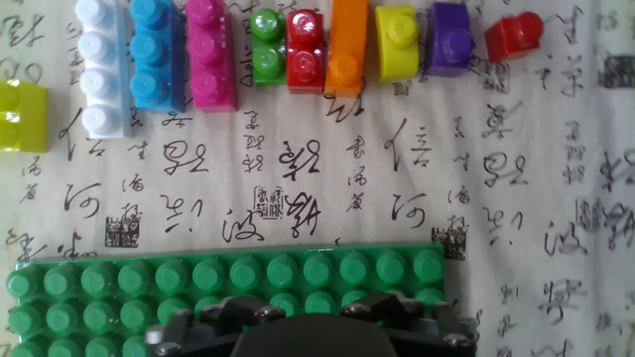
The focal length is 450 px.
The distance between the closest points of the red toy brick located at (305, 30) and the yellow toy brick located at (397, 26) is 4.8 centimetres.
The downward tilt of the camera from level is 90°.
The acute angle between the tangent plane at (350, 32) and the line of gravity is 76°.
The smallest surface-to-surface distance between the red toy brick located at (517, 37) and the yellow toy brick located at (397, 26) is 7.1 centimetres.
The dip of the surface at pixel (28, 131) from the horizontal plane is 81°.
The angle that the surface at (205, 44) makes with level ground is 5°.
